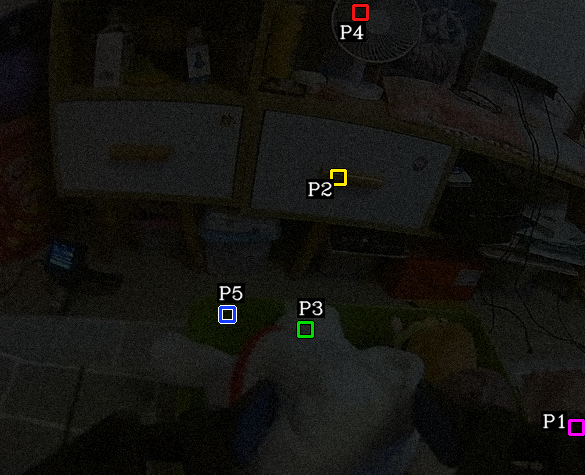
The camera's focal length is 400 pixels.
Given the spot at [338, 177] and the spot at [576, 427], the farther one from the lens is the spot at [338, 177].
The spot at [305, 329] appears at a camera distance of 27.9 cm.
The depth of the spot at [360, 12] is 72.0 cm.
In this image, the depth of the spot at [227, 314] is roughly 31.0 cm.
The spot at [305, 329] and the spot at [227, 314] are 6.9 cm apart.
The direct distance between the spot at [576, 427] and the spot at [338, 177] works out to 68.9 cm.
